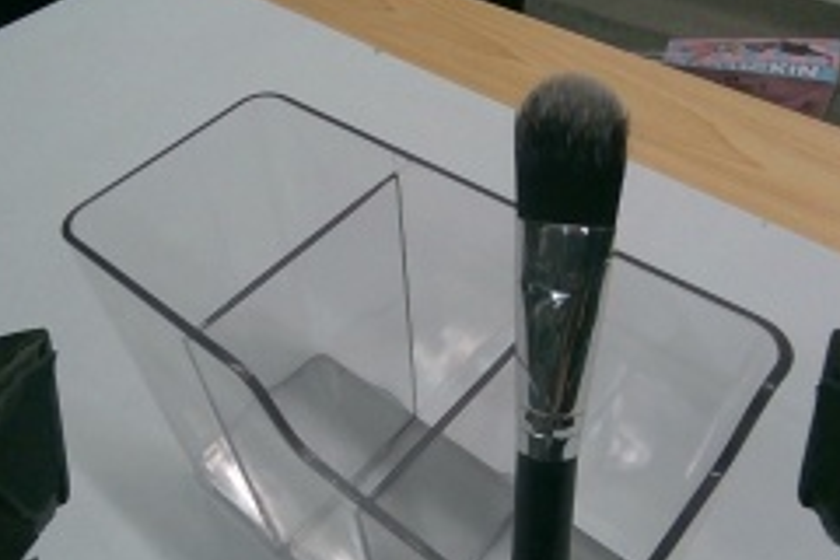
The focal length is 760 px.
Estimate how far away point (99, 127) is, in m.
0.36
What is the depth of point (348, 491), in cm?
12.7
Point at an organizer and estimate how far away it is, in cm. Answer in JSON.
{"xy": [302, 260], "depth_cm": 15.4}
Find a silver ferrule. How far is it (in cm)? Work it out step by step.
Pixel: (558, 250)
Edge pixels: (556, 460), (565, 226)
Apparent span = sqrt((565 - 556)^2 + (460 - 226)^2) = 234 px
Physical span: about 4.4 cm
Depth = focal length * physical span / apparent span = 760 * 4.4 / 234 = 14.3 cm
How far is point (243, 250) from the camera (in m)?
0.20
